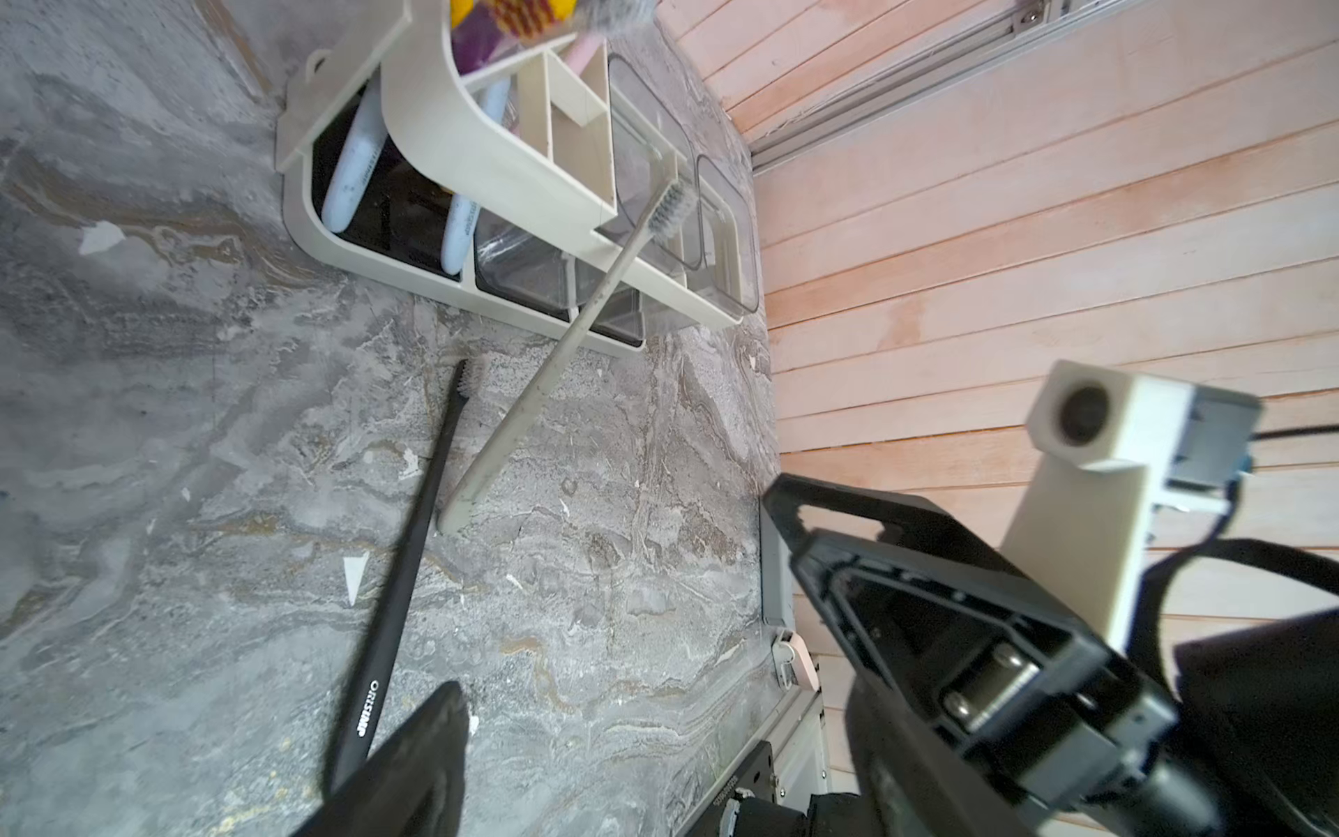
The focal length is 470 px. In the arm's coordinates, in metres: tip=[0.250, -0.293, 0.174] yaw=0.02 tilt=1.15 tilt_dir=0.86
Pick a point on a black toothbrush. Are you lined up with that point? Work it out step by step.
Black toothbrush: pixel (365, 702)
Spot straight below the gripper: (313, 637)
Error right in the picture ≈ 0.022 m
Error up in the picture ≈ -0.024 m
Picture right, in the arm's axes = (cos(yaw), sin(yaw)) = (cos(0.02), sin(0.02)) = (1.000, 0.020)
Picture up, in the arm's axes = (-sin(yaw), cos(yaw)) = (-0.020, 1.000)
Move = error right * picture right + error up * picture up = 0.022 * (1.000, 0.020) + (-0.024) * (-0.020, 1.000) = (0.022, -0.024) m
New position = tip + move = (0.250, -0.293) + (0.022, -0.024) = (0.272, -0.317) m
Distance to move = sqrt(0.022^2 + (-0.024)^2) = 0.033 m
Lined up (within 0.02 m)? 0.033 >= 0.02, so no
